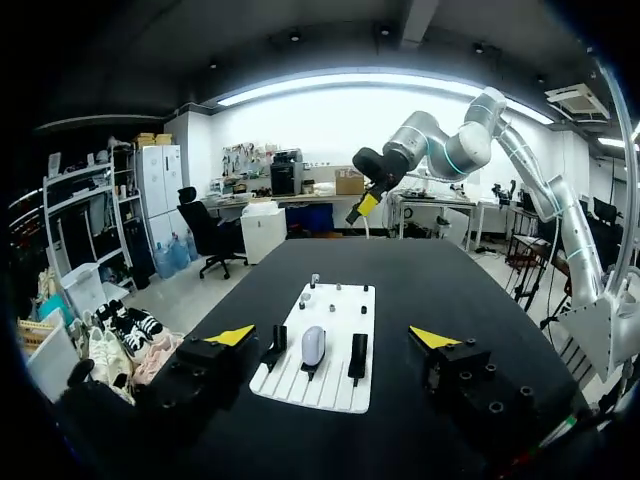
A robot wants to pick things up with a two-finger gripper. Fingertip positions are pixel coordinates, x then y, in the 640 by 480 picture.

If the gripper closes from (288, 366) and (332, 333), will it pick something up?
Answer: Yes

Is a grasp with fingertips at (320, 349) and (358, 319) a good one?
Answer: No

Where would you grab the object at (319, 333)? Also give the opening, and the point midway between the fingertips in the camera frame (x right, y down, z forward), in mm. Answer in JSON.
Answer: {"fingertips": [[297, 351], [329, 355]], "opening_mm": 45, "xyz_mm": [-29, 136, 259]}

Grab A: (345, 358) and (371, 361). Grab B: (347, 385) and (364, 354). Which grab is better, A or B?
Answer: A

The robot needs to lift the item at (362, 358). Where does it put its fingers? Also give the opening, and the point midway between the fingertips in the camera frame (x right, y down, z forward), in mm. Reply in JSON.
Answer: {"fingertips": [[342, 363], [373, 365]], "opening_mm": 42, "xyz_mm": [32, 154, 258]}

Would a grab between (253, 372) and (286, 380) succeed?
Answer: No

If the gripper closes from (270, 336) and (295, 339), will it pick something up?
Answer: Yes

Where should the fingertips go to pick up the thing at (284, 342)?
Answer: [[260, 350], [290, 359]]

